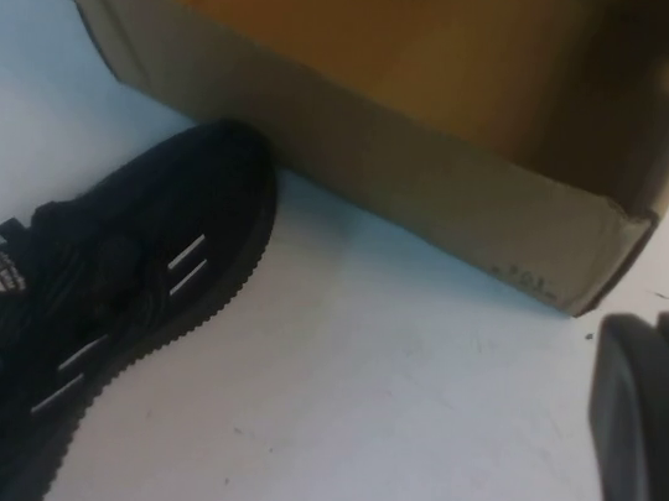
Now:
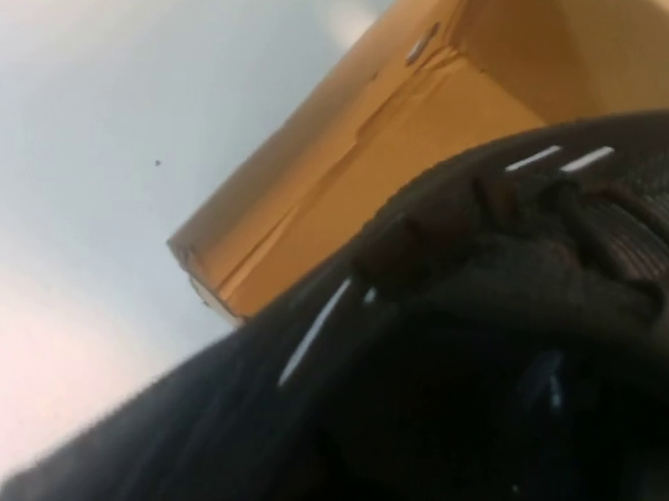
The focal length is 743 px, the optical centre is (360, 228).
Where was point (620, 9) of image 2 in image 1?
out of view
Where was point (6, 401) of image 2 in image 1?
out of view
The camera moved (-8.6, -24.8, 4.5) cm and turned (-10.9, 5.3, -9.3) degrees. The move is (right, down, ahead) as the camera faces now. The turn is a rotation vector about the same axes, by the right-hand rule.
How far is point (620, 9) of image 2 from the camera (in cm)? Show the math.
Same point in image 1: out of view, so can't triangulate
Depth: about 33.4 cm
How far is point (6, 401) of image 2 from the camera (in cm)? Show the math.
Same point in image 1: out of view, so can't triangulate
Depth: about 36.4 cm
